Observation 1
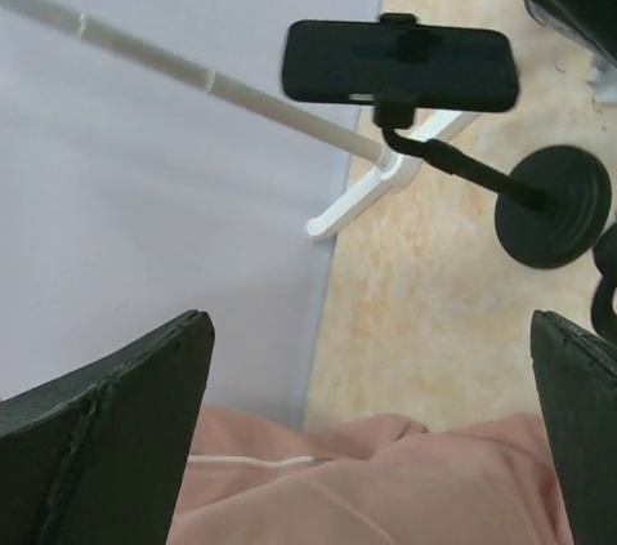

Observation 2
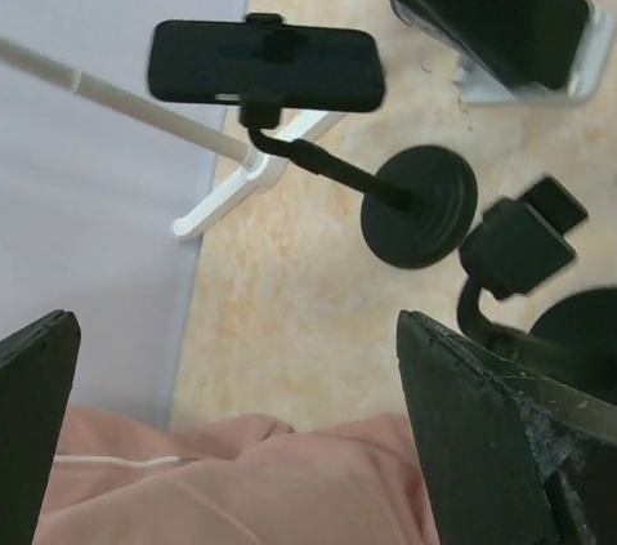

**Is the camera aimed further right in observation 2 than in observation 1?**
yes

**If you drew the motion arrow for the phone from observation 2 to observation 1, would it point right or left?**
right

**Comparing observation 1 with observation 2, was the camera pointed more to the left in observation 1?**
yes

